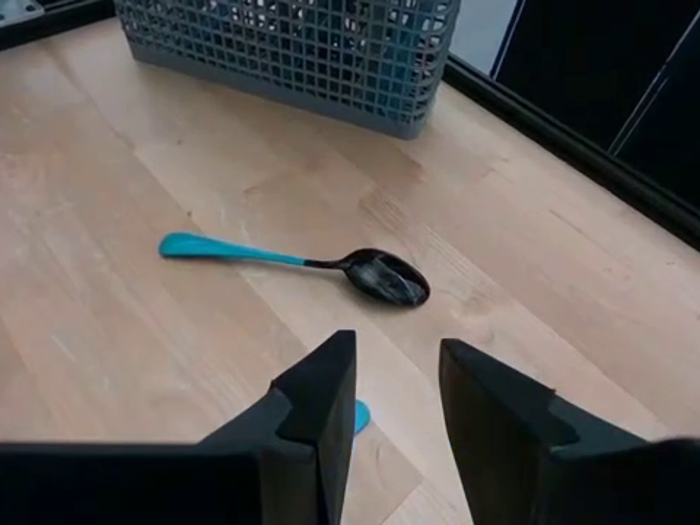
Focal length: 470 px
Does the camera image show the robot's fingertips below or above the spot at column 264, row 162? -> Below.
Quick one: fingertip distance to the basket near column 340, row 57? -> Approx. 34.7 centimeters.
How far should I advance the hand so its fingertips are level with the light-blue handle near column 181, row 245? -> Approx. 23.0 centimeters.
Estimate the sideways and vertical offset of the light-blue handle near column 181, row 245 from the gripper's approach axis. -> 13.9 centimeters to the left, 5.1 centimeters down.
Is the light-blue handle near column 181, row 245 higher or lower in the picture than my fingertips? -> Higher.
